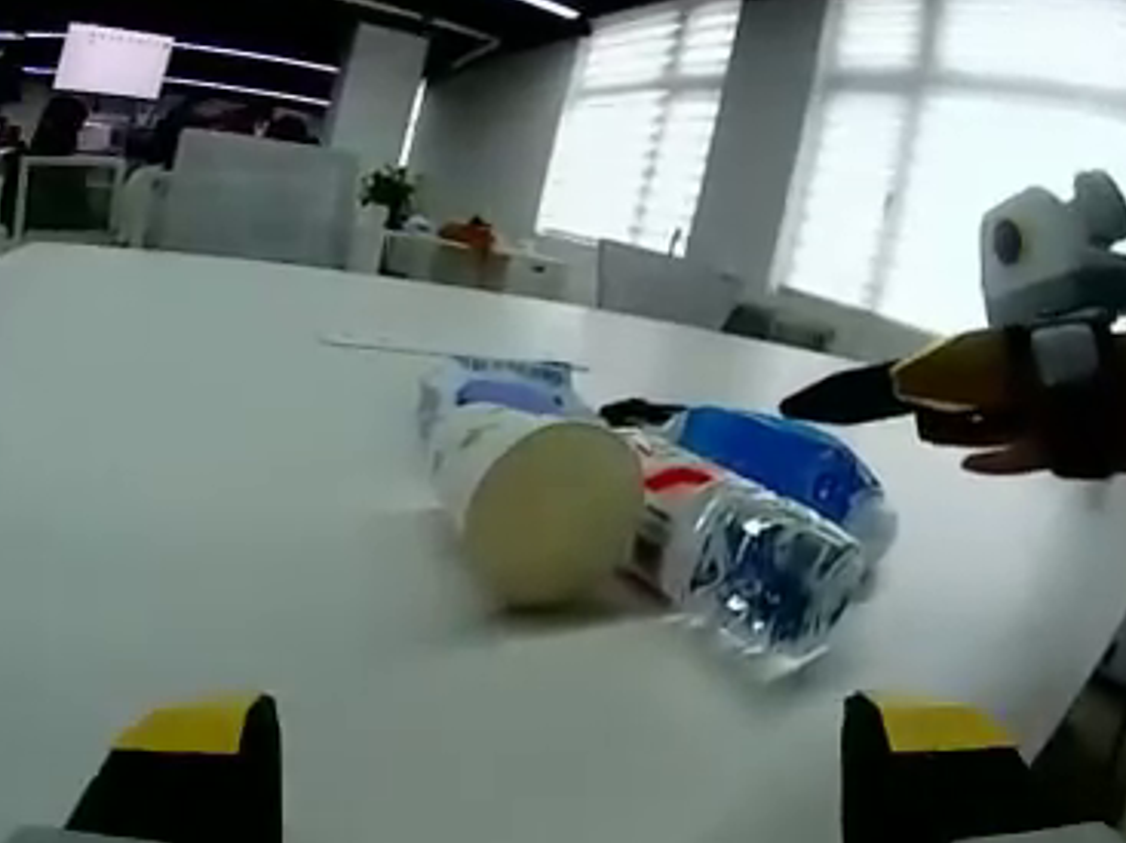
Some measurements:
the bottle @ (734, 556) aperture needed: 0.061 meters
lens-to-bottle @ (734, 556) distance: 0.242 meters
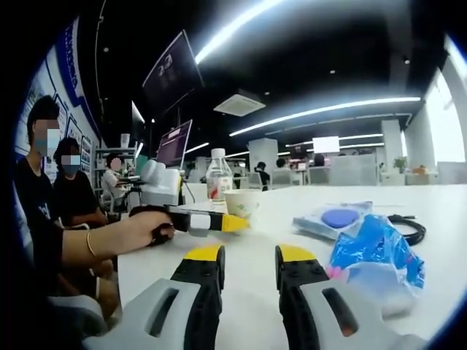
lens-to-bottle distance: 0.328 meters
